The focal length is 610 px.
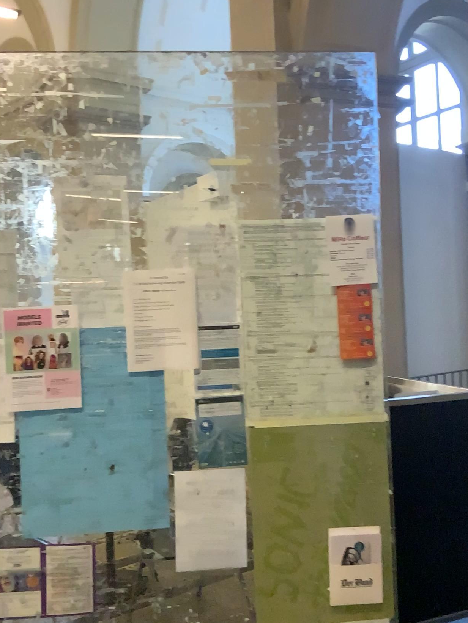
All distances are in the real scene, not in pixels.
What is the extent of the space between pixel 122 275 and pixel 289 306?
1.67ft

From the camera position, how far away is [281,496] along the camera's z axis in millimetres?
1838

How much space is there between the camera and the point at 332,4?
399cm

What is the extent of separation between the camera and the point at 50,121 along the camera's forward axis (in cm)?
177

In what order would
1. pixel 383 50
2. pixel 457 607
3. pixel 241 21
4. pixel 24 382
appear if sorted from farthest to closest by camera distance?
1. pixel 241 21
2. pixel 383 50
3. pixel 457 607
4. pixel 24 382

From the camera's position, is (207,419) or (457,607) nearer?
(207,419)

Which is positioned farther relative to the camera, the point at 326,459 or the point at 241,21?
the point at 241,21

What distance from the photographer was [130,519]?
1.79 metres

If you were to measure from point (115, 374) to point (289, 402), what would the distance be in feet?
1.73

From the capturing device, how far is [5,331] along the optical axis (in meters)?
1.75

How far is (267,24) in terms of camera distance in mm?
4142

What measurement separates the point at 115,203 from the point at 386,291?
3051mm

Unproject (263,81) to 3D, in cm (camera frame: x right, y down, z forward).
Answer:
(9, -70, 184)

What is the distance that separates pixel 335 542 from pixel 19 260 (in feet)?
4.07

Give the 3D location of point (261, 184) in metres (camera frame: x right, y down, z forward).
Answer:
(0.08, -0.38, 1.81)

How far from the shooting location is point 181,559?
1.81 metres

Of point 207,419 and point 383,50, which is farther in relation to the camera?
point 383,50

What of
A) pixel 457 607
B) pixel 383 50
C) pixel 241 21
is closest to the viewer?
pixel 457 607

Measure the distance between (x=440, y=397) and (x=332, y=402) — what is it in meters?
1.14

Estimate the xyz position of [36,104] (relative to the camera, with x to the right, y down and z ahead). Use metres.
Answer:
(-0.58, -0.60, 1.76)

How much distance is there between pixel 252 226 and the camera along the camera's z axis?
5.98 feet

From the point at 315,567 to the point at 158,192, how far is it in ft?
4.01

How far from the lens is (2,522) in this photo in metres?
1.78
